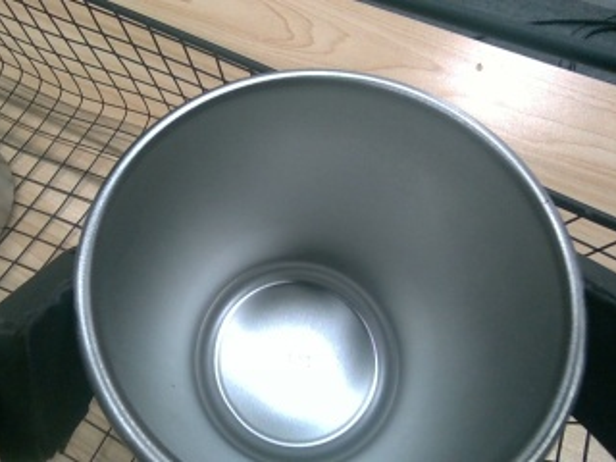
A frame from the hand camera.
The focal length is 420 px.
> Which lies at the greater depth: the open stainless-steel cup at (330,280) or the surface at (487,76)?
The surface at (487,76)
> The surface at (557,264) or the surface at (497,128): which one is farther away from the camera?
The surface at (497,128)
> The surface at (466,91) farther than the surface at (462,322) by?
0.143 metres
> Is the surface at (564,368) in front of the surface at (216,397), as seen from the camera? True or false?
True
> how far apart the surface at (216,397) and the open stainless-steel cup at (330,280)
0.042 metres
